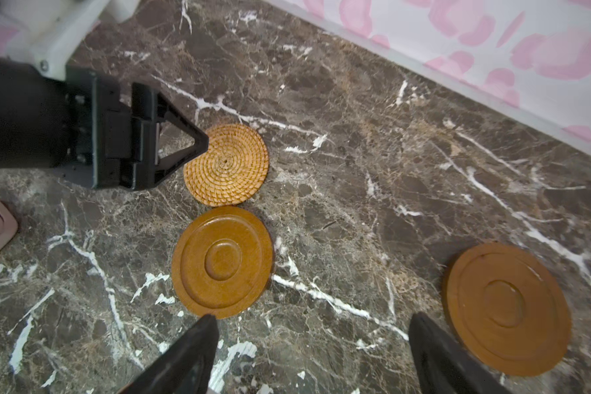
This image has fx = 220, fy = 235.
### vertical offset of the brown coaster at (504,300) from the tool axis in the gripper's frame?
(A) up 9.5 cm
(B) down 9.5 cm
(B)

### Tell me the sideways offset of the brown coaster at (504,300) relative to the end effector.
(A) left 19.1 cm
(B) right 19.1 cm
(B)

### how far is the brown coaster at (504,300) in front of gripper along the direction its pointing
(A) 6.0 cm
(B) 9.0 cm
(B)

